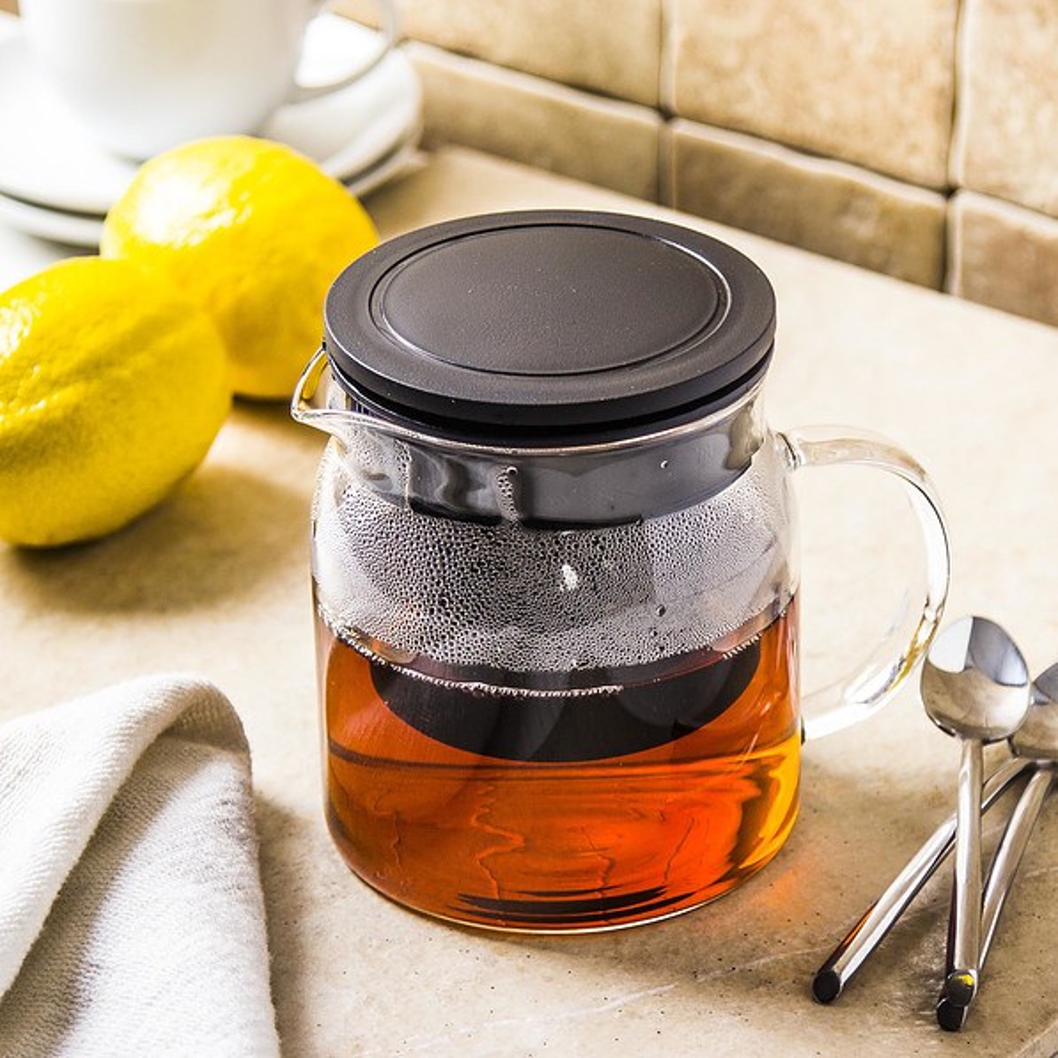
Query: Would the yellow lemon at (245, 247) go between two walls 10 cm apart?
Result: yes
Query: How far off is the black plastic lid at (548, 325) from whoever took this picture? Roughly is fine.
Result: approximately 53 cm
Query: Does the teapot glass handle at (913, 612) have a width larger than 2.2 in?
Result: no
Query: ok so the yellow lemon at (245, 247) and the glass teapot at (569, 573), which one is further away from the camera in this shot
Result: the yellow lemon
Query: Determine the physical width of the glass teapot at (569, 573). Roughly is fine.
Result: approximately 13 cm
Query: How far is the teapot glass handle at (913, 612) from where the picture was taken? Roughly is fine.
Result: approximately 59 cm
